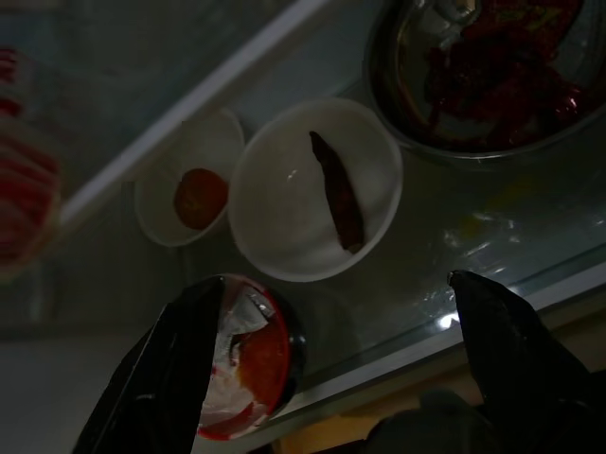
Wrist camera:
How far off is the spot at pixel (372, 63) from the dark strip near (342, 199) in m? Answer: approx. 0.107m
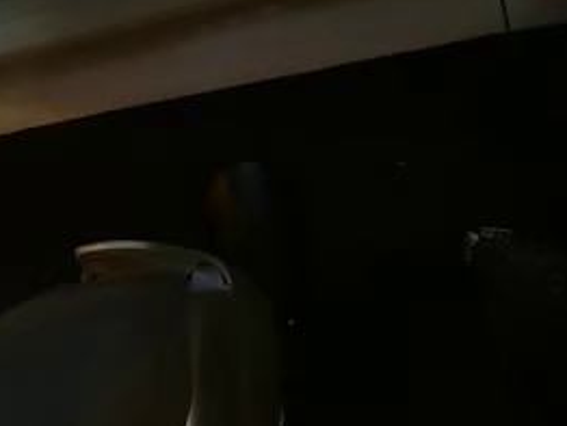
How far off is the spot at pixel (353, 228) from the spot at pixel (498, 325) in m? Answer: approx. 0.576m
